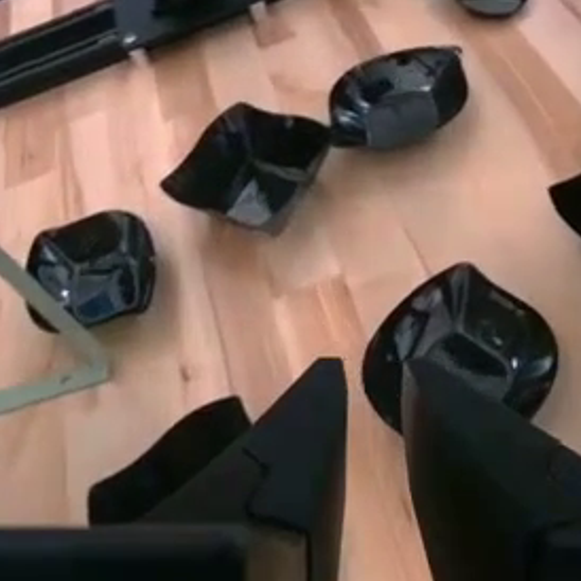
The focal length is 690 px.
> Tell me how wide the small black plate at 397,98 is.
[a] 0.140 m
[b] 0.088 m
b
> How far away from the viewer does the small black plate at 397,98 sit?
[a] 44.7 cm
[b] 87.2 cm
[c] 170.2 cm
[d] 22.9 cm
a
